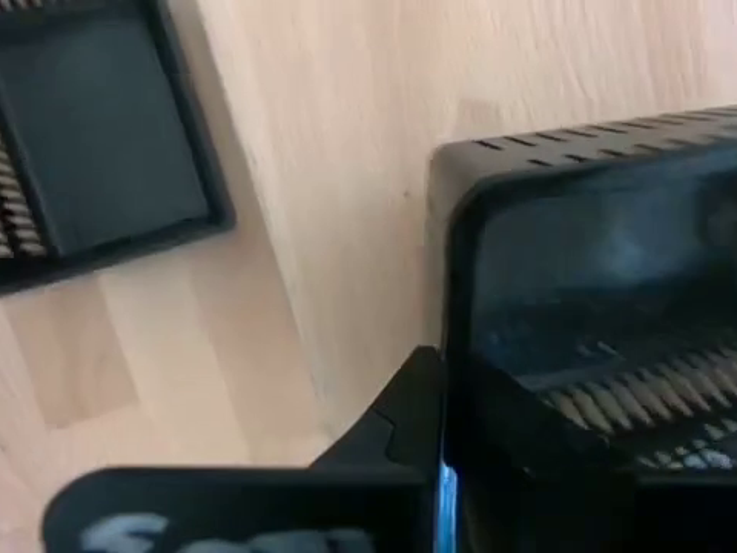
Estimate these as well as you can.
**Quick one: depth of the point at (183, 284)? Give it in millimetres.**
282 millimetres.

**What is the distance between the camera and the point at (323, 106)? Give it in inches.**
11.4 inches.

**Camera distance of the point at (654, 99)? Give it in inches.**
12.7 inches.

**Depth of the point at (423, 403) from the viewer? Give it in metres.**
0.075 metres.

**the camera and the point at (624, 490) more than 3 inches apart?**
Nope.

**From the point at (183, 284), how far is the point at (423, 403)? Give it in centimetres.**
23.6 centimetres.

